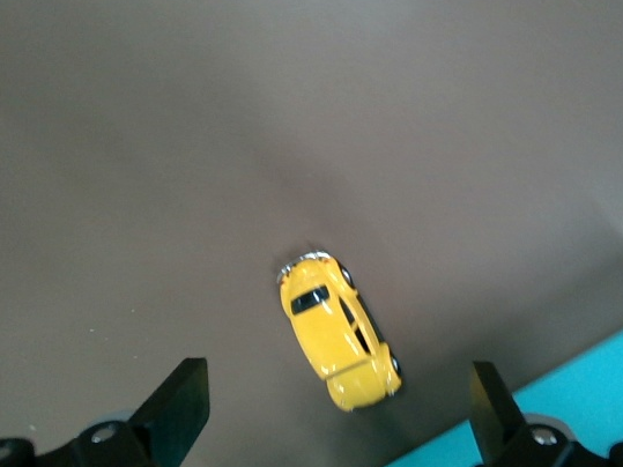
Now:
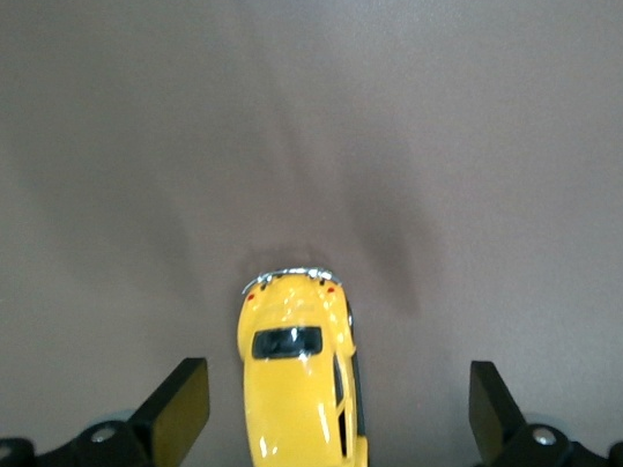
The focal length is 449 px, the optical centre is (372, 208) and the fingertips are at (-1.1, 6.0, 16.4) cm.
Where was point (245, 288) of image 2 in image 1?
[277, 279]
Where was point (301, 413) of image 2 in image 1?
[332, 337]
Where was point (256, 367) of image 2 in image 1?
[297, 319]
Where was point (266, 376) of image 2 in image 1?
[305, 323]
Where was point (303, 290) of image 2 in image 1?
[310, 268]
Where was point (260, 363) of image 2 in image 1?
[299, 317]
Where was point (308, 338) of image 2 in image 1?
[321, 293]
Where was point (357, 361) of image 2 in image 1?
[361, 296]
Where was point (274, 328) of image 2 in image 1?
[300, 295]
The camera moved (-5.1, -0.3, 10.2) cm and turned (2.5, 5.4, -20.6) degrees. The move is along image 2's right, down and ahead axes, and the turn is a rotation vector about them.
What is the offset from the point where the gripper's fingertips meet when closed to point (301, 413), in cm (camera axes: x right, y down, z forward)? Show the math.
Same point in image 1: (332, 337)
Lens distortion: small
Corrected for the turn = (332, 337) rotated by (-2.5, -5.4, 20.6) degrees = (241, 330)
Disparity in y = 330 - 413 = -83 px
Pixels from centre = 330 - 208 = 122 px
Depth = (focal length * move down - pixels from centre * move ahead) / disparity = (449 * (-0.3) - 122 * 10.2) / (-83) = (-134.7 - 1244.4) / (-83) = -1379.1 / (-83) = 16.6 cm
Right of the camera = (x - centre x) * depth / focal length = (301 - 372) * 16.6 / 449 = -2.6 cm
Down from the camera = (y - centre y) * depth / focal length = (413 - 208) * 16.6 / 449 = 7.6 cm
From the fingertips = (right, down, depth) - fingertips = (-2.6, 7.6, 16.6) - (-1.1, 6.0, 16.4) = (-1.5, 1.6, 0.2) cm
Between the fingers? maybe
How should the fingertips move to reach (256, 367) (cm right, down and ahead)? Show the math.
Same point in image 1: (297, 319)
Lens distortion: small
Corrected for the turn = (297, 319) rotated by (-2.5, -5.4, 20.6) degrees = (213, 300)
Disparity in y = 300 - 367 = -67 px
Pixels from centre = 300 - 208 = 92 px
Depth = (focal length * move down - pixels from centre * move ahead) / disparity = (449 * (-0.3) - 92 * 10.2) / (-67) = (-134.7 - 938.4) / (-67) = -1073.1 / (-67) = 16.0 cm
Right of the camera = (x - centre x) * depth / focal length = (256 - 372) * 16.0 / 449 = -4.1 cm
Down from the camera = (y - centre y) * depth / focal length = (367 - 208) * 16.0 / 449 = 5.7 cm
From the fingertips = (right, down, depth) - fingertips = (-4.1, 5.7, 16.0) - (-1.1, 6.0, 16.4) = (-3.0, -0.3, -0.4) cm
Between the fingers? maybe
